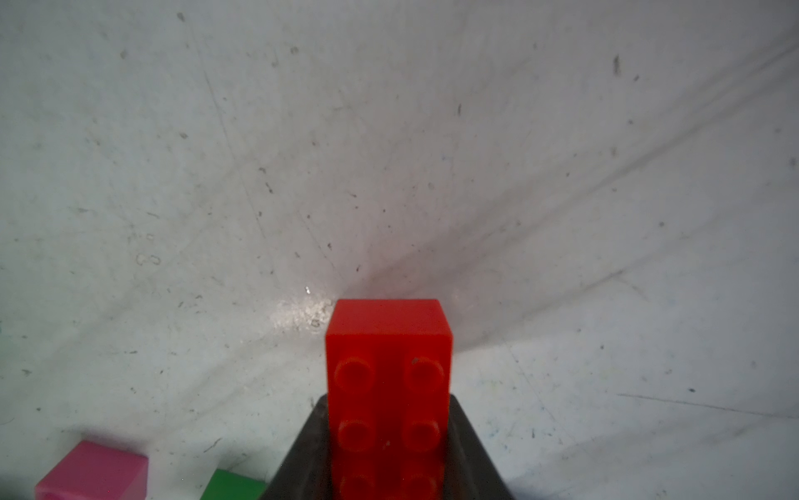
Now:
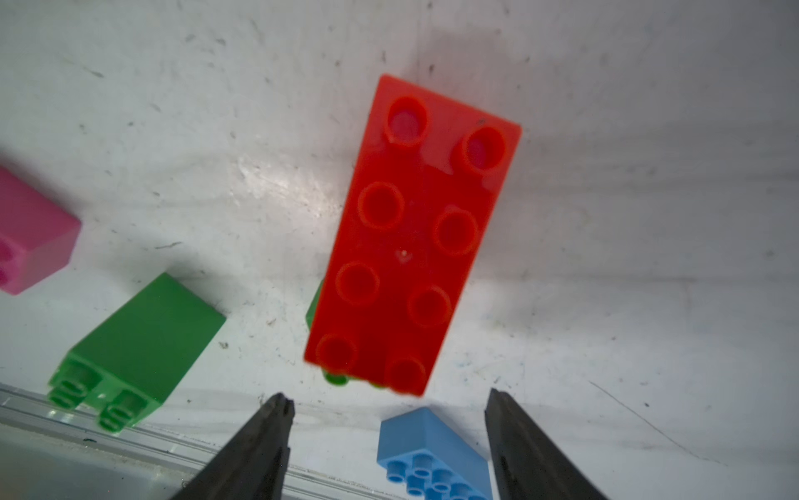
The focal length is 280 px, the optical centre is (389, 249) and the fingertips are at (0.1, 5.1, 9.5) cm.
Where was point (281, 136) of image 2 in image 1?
[257, 331]
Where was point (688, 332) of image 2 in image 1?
[661, 308]
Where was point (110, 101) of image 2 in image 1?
[145, 364]
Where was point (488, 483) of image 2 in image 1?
out of view
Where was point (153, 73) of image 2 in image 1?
[166, 334]
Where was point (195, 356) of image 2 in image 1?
out of view
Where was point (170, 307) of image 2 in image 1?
[229, 497]
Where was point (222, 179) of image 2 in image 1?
[231, 378]
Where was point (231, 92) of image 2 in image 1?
[216, 321]
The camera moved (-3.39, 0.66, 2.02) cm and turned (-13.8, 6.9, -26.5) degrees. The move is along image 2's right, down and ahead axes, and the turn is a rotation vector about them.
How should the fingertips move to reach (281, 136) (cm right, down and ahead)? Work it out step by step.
In image 1: (257, 331)
Lens distortion: small
Without the rotation = (257, 331) rotated by (13.8, -6.9, 26.5) degrees = (207, 189)
Shift in x = 207 − 281 = -74 px
Pixels from centre = 207 − 389 = -182 px
Depth = (focal length × move right − pixels from centre × move ahead) / shift = (280 × (-3.39) − (-182) × 2.02) / (-74) = (-949.2 − (-367.64)) / (-74) = -581.56 / (-74) = 7.9 cm
Right of the camera ≈ -3.0 cm
Down from the camera ≈ -3.0 cm
Offset = (right, down, depth) − fingertips = (-3.0, -3.0, 7.9) − (0.1, 5.1, 9.5) = (-3.1, -8.1, -1.6) cm
If I closed now, would that point be between the fingertips? no
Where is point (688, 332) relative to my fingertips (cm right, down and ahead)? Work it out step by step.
In image 1: (661, 308)
Lens distortion: small
Without the rotation = (661, 308) rotated by (13.8, -6.9, 26.5) degrees = (558, 330)
Shift in x = 558 − 688 = -130 px
Pixels from centre = 558 − 389 = 169 px
Depth = (focal length × move right − pixels from centre × move ahead) / shift = (280 × (-3.39) − 169 × 2.02) / (-130) = (-949.2 − 341.38) / (-130) = -1290.58 / (-130) = 9.9 cm
Right of the camera ≈ 10.7 cm
Down from the camera ≈ 2.7 cm
Offset = (right, down, depth) − fingertips = (10.7, 2.7, 9.9) − (0.1, 5.1, 9.5) = (10.6, -2.4, 0.4) cm
If I closed now, would that point be between the fingertips? no
